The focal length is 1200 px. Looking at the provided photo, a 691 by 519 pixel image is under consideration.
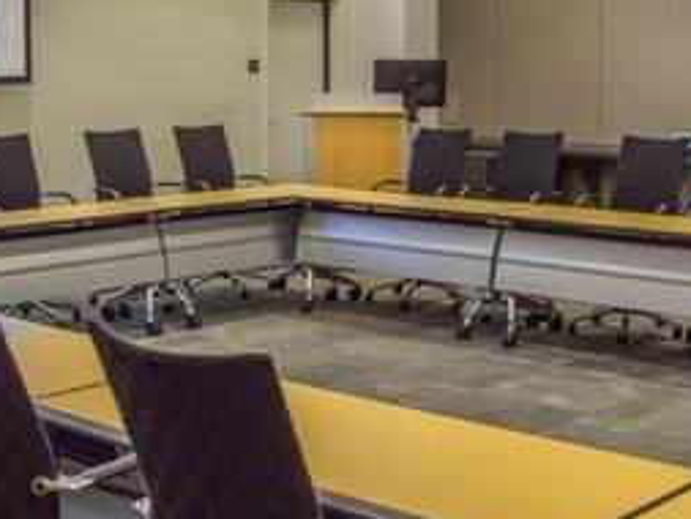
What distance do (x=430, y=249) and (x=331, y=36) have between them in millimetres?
4317

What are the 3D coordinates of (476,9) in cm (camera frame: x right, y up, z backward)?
(107, 204, -968)

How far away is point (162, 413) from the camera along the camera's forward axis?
71.6 inches

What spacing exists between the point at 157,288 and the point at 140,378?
16.8 ft

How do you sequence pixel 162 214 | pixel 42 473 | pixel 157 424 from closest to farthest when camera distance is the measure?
1. pixel 157 424
2. pixel 42 473
3. pixel 162 214

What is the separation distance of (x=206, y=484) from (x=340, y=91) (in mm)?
8466

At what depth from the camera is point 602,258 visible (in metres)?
5.60

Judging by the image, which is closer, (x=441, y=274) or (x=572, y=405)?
(x=572, y=405)

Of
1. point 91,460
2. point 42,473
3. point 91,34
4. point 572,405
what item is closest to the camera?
point 42,473

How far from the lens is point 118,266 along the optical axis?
6.10 m

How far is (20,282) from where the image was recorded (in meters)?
5.67

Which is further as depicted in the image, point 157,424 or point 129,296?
point 129,296

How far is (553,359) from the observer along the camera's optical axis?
5.84 meters

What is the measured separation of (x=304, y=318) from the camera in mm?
6787

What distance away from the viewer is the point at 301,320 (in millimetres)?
6713

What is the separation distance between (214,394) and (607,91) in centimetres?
752

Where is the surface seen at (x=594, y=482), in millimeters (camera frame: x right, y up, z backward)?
(426, -380, -2090)

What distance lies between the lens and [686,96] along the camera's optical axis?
326 inches

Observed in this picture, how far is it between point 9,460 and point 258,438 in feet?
2.36

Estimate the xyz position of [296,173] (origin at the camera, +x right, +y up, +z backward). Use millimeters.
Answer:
(-406, 715, -9936)

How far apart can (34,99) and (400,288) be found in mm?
2836

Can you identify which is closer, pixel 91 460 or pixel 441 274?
pixel 91 460

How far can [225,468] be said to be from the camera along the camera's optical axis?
5.81 feet
